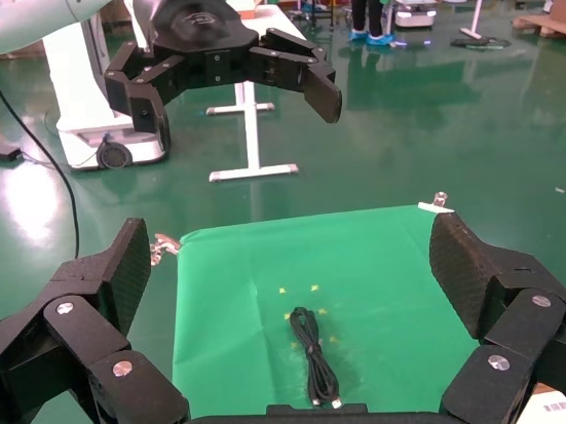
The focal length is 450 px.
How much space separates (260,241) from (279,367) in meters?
0.30

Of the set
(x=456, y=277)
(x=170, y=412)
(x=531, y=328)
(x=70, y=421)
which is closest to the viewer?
(x=170, y=412)

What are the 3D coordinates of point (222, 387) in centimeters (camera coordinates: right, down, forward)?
(-8.8, 25.2, 64.2)

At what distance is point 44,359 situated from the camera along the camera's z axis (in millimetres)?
92

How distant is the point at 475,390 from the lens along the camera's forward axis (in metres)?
0.08

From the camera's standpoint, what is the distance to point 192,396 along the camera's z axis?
2.063 ft

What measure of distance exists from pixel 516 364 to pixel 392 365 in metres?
0.64

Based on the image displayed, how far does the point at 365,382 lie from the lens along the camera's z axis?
65.3 cm

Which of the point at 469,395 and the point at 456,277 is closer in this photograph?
the point at 469,395

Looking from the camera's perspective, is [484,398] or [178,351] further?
[178,351]

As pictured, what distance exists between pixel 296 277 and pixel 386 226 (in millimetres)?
253

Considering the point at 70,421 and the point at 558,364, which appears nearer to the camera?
the point at 558,364

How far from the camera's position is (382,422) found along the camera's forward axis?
0.07 metres

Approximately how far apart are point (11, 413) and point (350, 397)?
1.989 feet

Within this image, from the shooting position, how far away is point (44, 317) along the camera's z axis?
95 mm

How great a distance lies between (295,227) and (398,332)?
12.76 inches

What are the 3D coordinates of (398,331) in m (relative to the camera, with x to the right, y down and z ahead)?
(0.183, 0.191, 0.730)

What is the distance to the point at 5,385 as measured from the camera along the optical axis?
0.282 feet

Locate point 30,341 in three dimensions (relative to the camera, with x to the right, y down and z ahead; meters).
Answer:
(-0.054, 0.028, 0.094)

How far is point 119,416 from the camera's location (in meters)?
0.07

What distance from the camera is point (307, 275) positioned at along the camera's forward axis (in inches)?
33.08

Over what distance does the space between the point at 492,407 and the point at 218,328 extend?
0.69m

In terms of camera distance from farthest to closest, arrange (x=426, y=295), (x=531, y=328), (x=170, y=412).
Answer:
(x=426, y=295) > (x=531, y=328) > (x=170, y=412)
